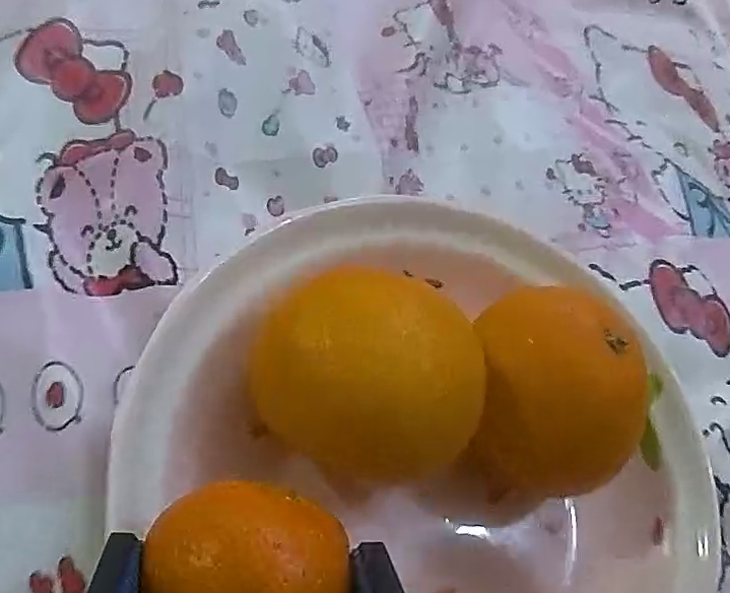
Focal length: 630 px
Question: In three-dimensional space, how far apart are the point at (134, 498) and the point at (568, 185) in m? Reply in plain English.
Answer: Looks like 0.209 m.

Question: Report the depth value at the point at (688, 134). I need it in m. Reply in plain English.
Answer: It's about 0.303 m away.

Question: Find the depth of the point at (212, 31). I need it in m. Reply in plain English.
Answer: Somewhere near 0.222 m.

